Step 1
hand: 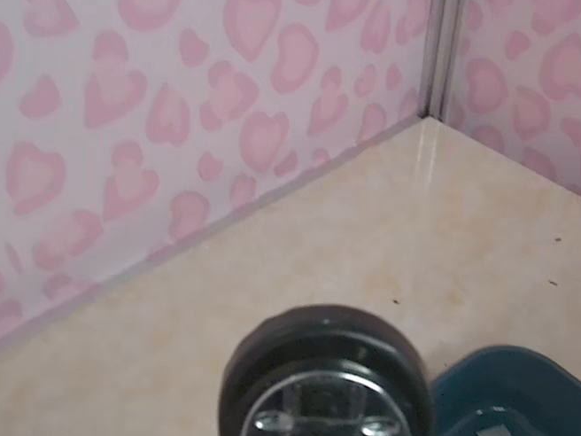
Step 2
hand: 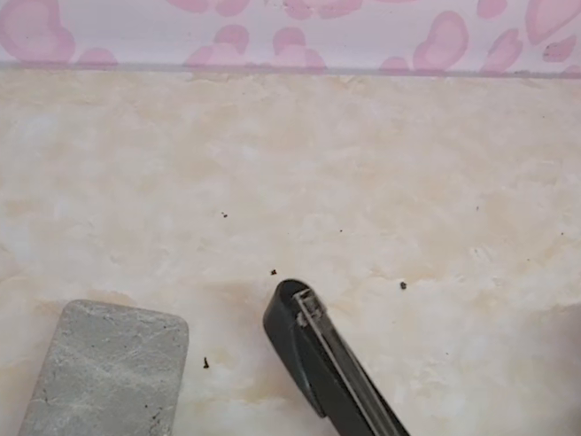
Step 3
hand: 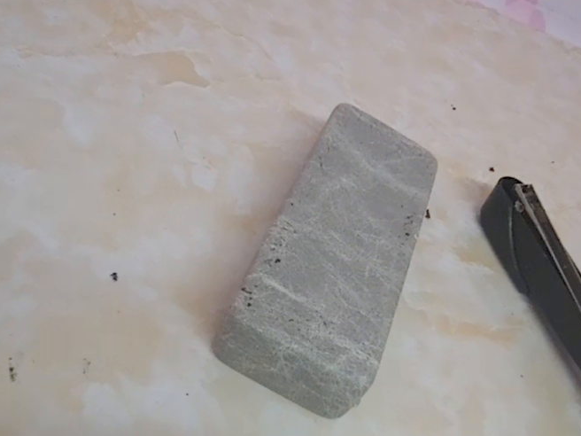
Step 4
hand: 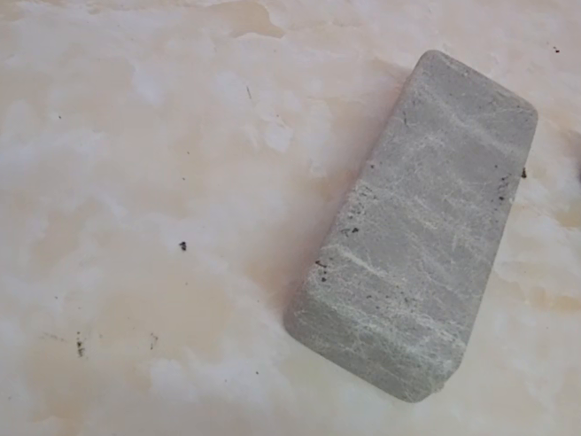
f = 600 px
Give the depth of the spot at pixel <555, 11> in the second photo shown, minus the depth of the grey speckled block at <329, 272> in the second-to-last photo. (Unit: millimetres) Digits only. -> 389
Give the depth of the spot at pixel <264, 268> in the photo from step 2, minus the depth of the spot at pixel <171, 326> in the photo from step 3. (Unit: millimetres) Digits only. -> 139
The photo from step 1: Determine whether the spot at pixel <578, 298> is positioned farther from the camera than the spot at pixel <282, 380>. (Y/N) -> Y.
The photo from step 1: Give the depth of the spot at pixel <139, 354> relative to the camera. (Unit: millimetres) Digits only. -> 557
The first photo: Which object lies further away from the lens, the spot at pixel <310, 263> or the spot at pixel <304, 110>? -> spot at pixel <304, 110>
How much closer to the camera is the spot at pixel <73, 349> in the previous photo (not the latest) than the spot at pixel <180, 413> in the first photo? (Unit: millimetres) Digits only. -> 269
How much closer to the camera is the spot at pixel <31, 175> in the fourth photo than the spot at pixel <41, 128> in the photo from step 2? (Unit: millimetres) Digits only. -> 193
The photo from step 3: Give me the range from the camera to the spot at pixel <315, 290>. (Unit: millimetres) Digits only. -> 249
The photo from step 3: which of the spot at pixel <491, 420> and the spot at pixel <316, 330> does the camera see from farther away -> spot at pixel <491, 420>
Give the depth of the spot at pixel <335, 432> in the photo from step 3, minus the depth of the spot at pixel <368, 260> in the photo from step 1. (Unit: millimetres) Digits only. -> -399
